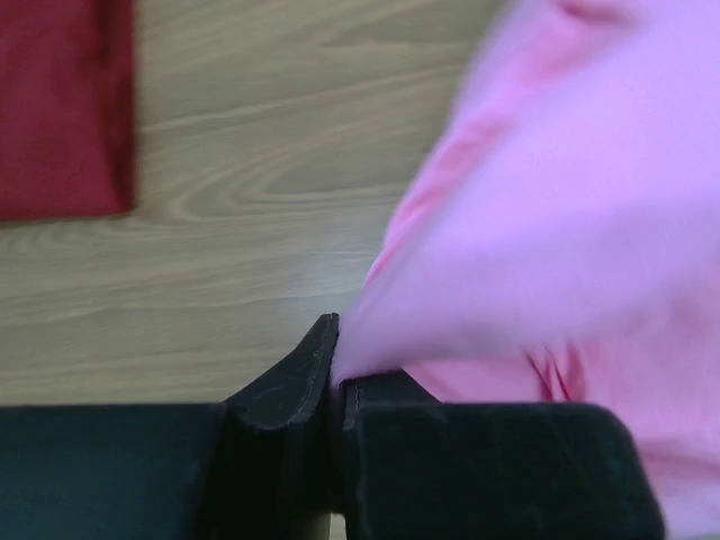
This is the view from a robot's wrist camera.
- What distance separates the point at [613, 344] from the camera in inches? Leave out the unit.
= 7.5
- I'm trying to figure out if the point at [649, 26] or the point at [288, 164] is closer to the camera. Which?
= point at [649, 26]
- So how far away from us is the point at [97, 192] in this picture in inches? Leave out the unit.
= 10.5
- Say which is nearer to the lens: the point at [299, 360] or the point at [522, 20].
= point at [299, 360]
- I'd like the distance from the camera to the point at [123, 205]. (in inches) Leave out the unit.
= 10.7
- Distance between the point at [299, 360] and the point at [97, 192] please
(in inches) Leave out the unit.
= 9.3
